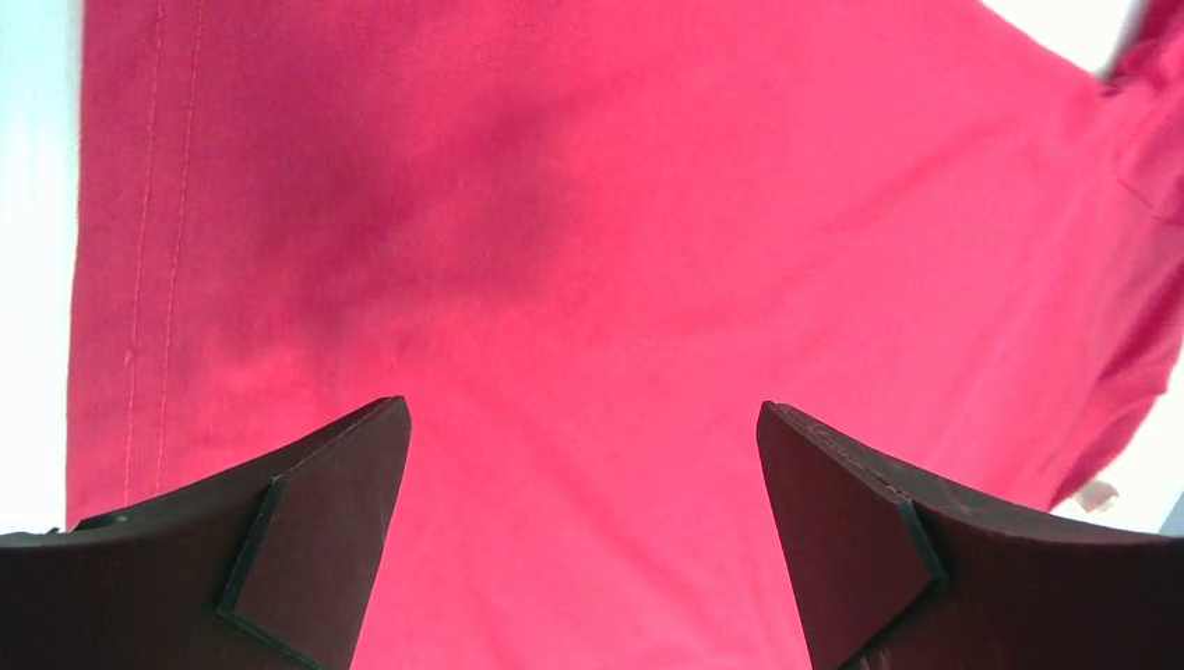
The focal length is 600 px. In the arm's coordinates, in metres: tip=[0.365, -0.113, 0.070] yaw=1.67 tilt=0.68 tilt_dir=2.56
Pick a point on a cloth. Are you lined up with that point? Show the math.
Cloth: pixel (594, 222)
Going straight down, the gripper lands at: (503, 338)
Gap right in the picture ≈ 0.032 m
Gap up in the picture ≈ 0.035 m
Picture right, in the arm's axes = (cos(yaw), sin(yaw)) = (cos(1.67), sin(1.67)) = (-0.099, 0.995)
Picture up, in the arm's axes = (-sin(yaw), cos(yaw)) = (-0.995, -0.099)
Move = gap right · picture right + gap up · picture up = 0.032 · (-0.099, 0.995) + 0.035 · (-0.995, -0.099) = (-0.038, 0.028) m
New position = tip + move = (0.365, -0.113) + (-0.038, 0.028) = (0.327, -0.085) m
Length of the move = √((-0.038)² + 0.028²) = 0.047 m
Lined up (within 0.02 m)? 0.047 ≥ 0.02, so no
